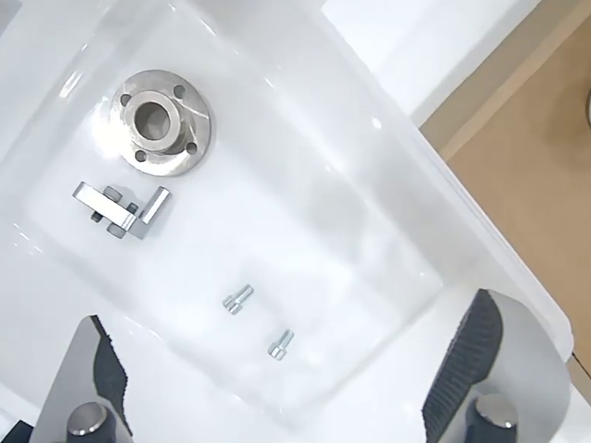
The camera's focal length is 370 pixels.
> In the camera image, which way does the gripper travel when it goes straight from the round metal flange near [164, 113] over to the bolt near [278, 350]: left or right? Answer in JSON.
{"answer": "right"}
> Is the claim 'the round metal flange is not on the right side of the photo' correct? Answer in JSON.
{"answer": "yes"}
